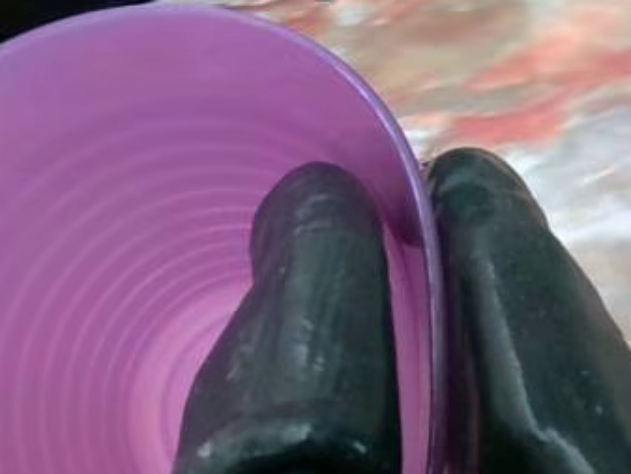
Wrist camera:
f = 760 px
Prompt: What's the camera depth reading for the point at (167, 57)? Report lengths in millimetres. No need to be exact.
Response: 116

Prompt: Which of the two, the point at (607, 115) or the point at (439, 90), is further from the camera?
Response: point at (439, 90)

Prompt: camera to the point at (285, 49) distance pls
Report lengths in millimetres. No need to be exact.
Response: 103

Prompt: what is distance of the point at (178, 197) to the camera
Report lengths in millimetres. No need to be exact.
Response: 139

